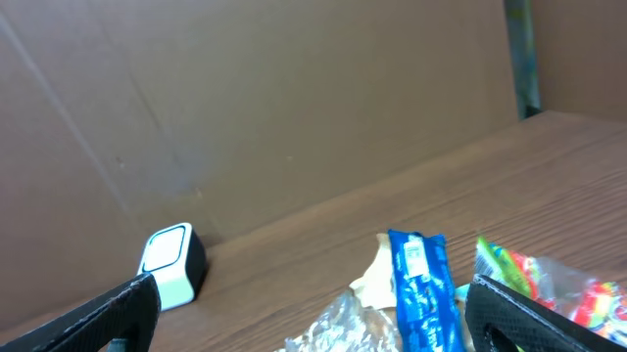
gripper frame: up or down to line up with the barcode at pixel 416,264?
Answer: down
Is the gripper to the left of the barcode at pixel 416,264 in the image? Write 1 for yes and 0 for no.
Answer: 1
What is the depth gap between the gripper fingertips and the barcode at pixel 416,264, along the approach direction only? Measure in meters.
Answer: ~0.157 m
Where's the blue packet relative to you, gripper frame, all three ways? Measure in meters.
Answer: 0.095 m right, 0.138 m down, 0.116 m forward
